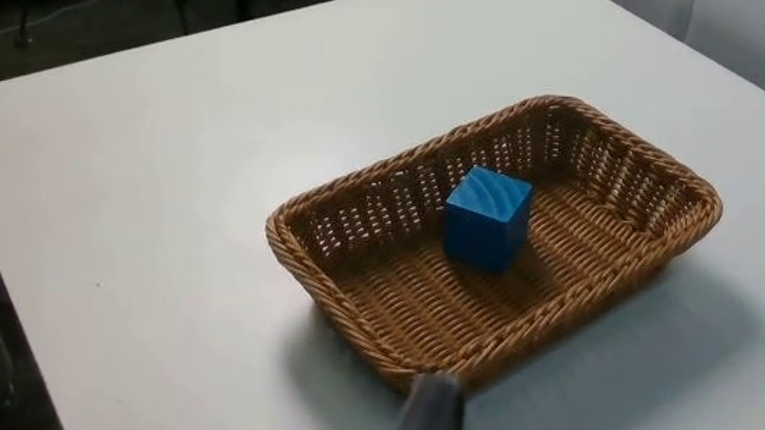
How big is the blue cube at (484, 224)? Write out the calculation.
Physical size ≈ 7.1 cm
Endpoints: (472, 264), (501, 175)
Apparent size = √((501 - 472)² + (264 - 175)²) = 94 px
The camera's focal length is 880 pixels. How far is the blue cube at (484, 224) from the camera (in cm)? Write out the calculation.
Distance = focal length × physical size / apparent size = 880 × 7.1 / 94 = 66.5 cm
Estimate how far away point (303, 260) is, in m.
0.58
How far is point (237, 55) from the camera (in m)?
0.91
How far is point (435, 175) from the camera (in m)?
0.69
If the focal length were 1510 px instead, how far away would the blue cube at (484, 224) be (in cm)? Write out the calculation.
Distance = focal length × physical size / apparent size = 1510 × 7.1 / 94 = 114.1 cm
